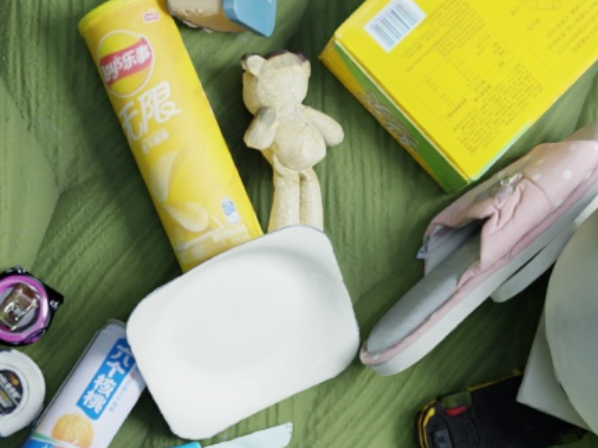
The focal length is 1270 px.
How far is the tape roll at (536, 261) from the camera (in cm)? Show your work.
Edge pixels: (492, 301), (577, 224)
Physical size ~ 8.8 cm
Size in pixels = sqrt((577 - 492)**2 + (301 - 224)**2) = 115 px
Depth = focal length * physical size / size in pixels = 1270 * 8.8 / 115 = 97.2 cm
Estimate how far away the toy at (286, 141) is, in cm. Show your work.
Edge pixels: (287, 52), (293, 225)
Physical size ~ 13.4 cm
Size in pixels = sqrt((293 - 287)**2 + (225 - 52)**2) = 173 px
Depth = focal length * physical size / size in pixels = 1270 * 13.4 / 173 = 98.4 cm
